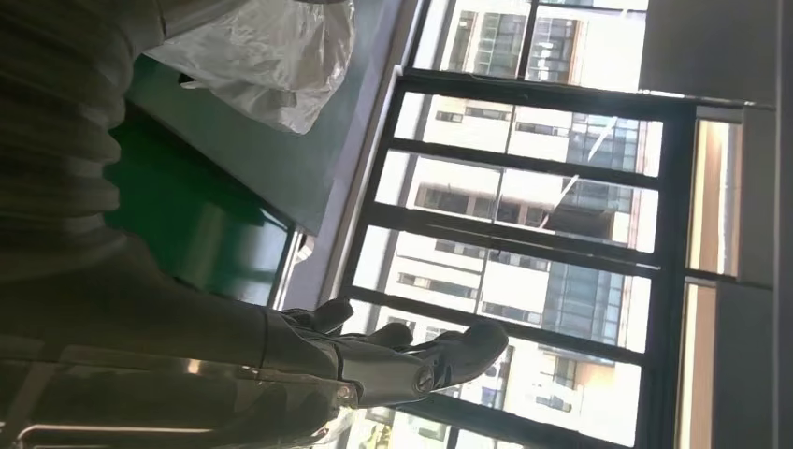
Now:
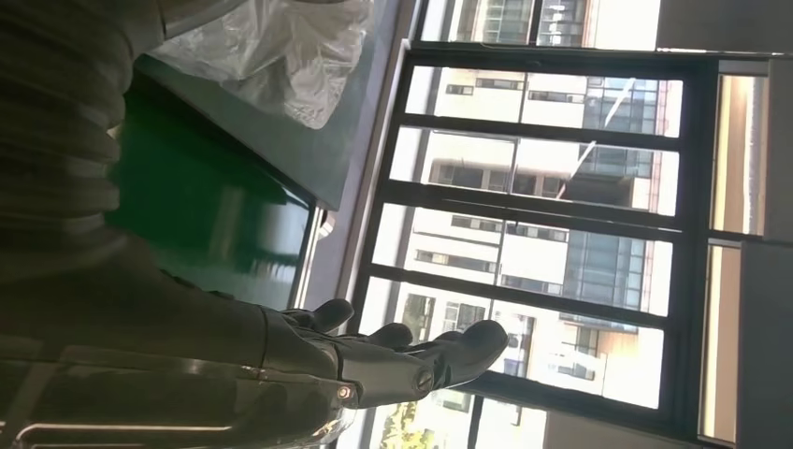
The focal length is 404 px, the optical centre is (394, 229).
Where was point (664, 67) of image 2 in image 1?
[645, 109]
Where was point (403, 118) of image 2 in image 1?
[392, 142]
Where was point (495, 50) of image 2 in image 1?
[485, 82]
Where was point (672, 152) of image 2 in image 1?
[651, 189]
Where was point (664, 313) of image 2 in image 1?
[641, 349]
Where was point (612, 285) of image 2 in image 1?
[591, 317]
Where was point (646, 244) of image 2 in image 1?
[625, 278]
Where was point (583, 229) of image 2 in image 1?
[563, 261]
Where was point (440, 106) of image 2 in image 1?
[429, 132]
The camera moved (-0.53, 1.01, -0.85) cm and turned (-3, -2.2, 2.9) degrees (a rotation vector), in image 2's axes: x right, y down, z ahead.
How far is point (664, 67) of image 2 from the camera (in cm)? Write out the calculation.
In image 1: (645, 109)
Lens distortion: small
With the camera's turn undone = (645, 109) rotated by (3, 2.2, -2.9) degrees = (665, 69)
Shift in y = 69 - 67 = 2 px, too small to triangulate
Estimated depth ≈ 196.3 cm
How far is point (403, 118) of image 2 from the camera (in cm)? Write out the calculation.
In image 1: (392, 142)
Lens distortion: small
With the camera's turn undone = (392, 142) rotated by (3, 2.2, -2.9) degrees = (403, 119)
Shift in y = 119 - 118 = 1 px, too small to triangulate
Estimated depth ≈ 237.5 cm
